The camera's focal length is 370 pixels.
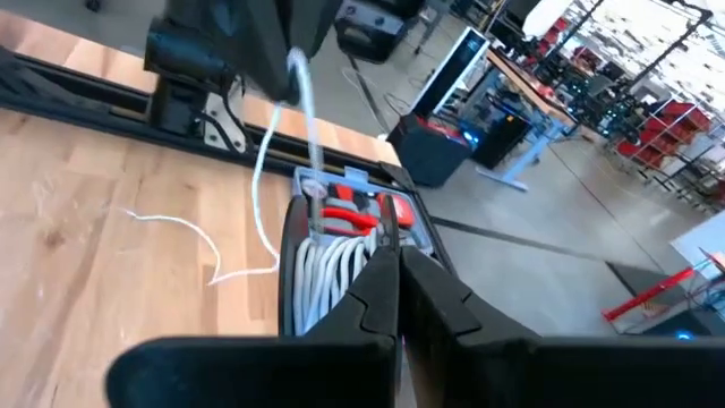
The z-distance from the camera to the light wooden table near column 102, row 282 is 0.3 m.
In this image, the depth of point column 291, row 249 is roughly 0.1 m.
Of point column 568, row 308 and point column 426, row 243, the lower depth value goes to point column 426, row 243.
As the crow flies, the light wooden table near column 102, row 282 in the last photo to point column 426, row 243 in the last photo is 0.4 m.
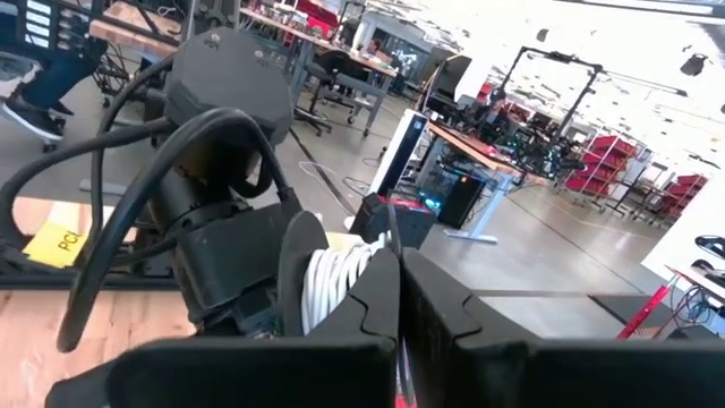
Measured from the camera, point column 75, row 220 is 0.5 m away.
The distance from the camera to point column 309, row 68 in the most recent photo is 4.7 m.
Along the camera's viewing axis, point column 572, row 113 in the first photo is 3.1 m out.
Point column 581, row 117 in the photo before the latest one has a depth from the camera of 3.1 m.
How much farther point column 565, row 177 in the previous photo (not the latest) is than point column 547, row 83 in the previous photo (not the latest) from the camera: 1.4 m.
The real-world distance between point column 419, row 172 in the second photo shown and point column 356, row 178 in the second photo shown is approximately 0.7 m.
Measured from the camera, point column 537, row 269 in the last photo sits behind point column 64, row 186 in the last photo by 1.6 m.
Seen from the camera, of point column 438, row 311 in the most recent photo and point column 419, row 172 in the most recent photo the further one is point column 419, row 172 in the most recent photo.
